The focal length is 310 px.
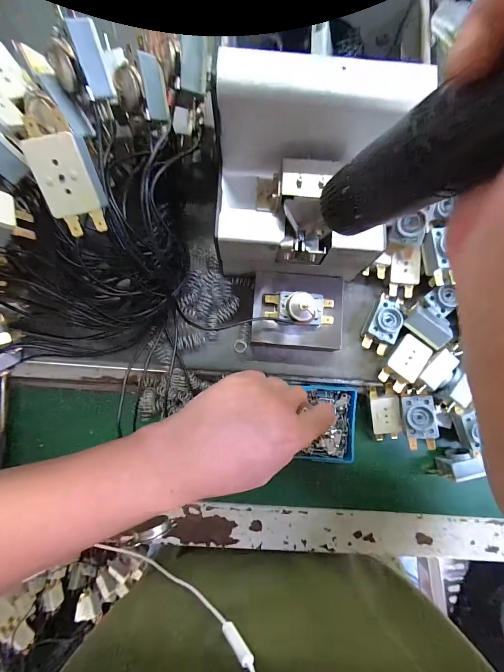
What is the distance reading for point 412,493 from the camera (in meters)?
0.311

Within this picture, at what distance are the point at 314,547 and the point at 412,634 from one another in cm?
9.2

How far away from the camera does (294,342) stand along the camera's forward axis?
0.274 metres

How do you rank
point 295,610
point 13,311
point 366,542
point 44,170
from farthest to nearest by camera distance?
point 366,542 → point 295,610 → point 13,311 → point 44,170

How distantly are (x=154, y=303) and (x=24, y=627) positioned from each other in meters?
0.682

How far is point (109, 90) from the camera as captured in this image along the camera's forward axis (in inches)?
8.06

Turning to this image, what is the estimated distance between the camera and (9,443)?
298 millimetres

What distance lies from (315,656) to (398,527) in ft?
0.436

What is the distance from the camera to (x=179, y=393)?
29.1 cm

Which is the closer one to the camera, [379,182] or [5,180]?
[379,182]

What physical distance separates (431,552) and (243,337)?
28.3cm

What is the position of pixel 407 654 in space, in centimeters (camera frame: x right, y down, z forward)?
(11.4, 23.4, 22.6)

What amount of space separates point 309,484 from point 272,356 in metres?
0.141

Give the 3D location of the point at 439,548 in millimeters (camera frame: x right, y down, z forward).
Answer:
(186, 211, 305)

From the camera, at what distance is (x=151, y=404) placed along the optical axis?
0.980ft

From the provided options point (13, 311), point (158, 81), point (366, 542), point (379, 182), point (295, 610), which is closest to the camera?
point (379, 182)

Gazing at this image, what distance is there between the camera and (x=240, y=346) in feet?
0.955

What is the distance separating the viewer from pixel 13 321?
0.234m

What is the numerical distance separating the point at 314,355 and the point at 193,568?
0.250m

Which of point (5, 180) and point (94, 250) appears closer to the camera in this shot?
point (5, 180)

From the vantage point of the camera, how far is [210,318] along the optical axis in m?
0.288

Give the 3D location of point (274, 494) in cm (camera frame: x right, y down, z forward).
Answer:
(2.2, 15.9, 30.8)

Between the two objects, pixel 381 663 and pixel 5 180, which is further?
pixel 381 663
